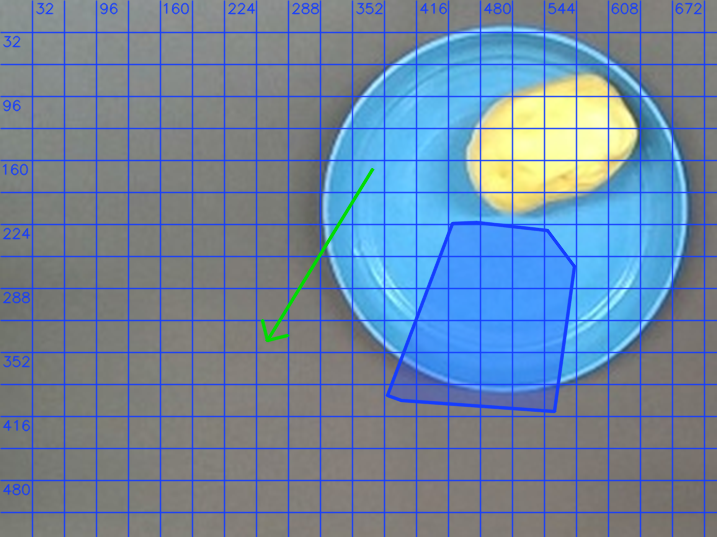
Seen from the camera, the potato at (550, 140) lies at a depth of 50 centimeters.
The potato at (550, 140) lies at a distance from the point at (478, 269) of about 9 centimeters.
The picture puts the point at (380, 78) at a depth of 54 centimeters.
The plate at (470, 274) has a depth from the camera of 57 centimeters.
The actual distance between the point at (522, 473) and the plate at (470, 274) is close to 12 centimeters.
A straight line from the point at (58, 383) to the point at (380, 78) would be 27 centimeters long.
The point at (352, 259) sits 57 centimeters from the camera.
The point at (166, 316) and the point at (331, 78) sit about 17 centimeters from each other.
